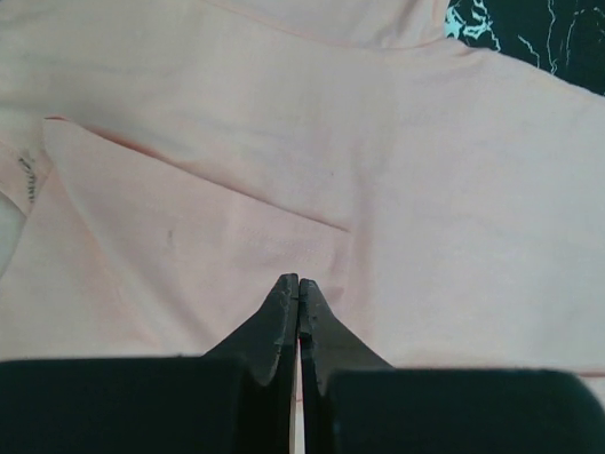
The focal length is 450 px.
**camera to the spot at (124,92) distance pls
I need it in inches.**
9.3 inches

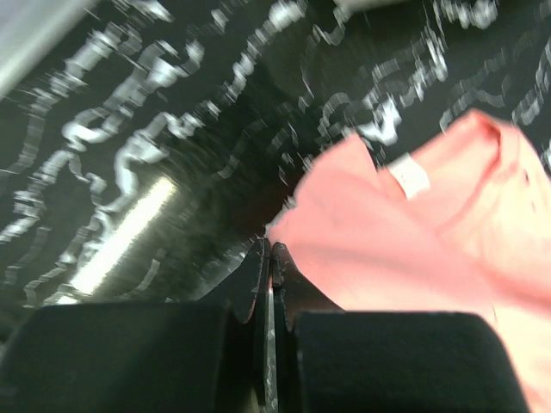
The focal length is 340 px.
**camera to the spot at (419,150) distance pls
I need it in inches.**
11.7 inches

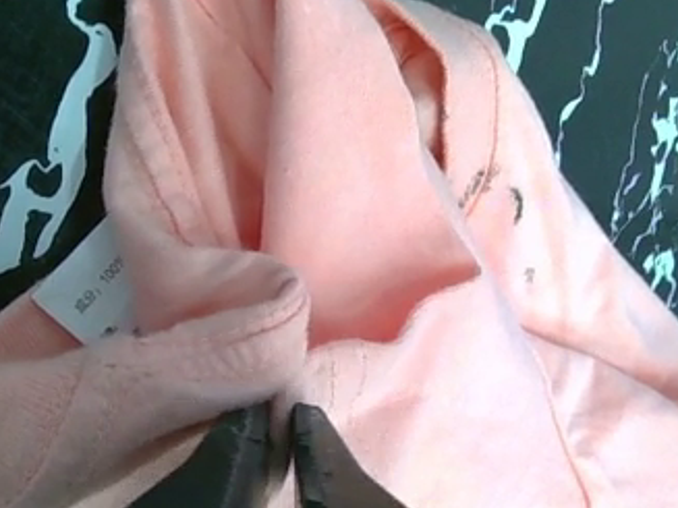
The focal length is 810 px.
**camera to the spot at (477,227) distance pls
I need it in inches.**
8.5 inches

